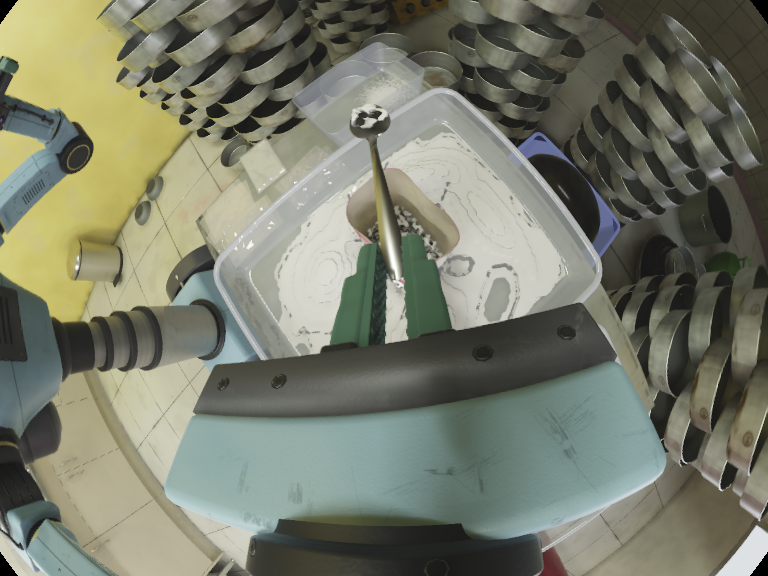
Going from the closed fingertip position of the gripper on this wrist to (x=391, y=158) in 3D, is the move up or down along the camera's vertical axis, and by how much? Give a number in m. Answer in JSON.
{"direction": "up", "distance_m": 0.163}

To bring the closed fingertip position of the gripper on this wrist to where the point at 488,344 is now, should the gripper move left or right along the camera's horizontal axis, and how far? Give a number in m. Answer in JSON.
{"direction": "right", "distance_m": 0.018}

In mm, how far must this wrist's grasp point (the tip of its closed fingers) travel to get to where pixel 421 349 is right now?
94

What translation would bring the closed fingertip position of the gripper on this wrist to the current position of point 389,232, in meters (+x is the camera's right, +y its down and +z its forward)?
(-0.002, -0.012, 0.001)

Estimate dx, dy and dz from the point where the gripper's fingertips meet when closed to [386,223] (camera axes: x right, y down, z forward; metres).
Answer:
(-0.004, -0.018, 0.002)

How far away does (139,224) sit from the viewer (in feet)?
4.04

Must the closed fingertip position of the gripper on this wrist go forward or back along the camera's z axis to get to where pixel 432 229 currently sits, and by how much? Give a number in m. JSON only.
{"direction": "forward", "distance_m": 0.145}

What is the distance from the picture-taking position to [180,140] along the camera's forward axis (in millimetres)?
1209

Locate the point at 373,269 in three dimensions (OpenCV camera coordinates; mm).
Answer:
(-5, -8, 125)

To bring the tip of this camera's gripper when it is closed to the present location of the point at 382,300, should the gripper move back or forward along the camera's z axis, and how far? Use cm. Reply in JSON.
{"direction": "back", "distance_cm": 2.6}

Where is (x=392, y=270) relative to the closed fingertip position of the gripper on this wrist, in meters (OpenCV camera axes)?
(-0.001, 0.009, -0.002)

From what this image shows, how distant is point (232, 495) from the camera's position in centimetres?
4.1

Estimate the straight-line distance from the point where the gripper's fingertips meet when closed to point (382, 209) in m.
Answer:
0.03

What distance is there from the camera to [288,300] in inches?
14.73

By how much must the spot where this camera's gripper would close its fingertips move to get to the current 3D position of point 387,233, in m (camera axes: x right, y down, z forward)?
(-0.003, -0.012, 0.001)

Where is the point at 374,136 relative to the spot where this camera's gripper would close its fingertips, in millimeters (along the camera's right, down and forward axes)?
(-12, -88, 26)

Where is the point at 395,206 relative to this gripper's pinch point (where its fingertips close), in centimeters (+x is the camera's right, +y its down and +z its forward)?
(0.8, -7.4, 15.7)

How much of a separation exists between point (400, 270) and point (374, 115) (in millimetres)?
138
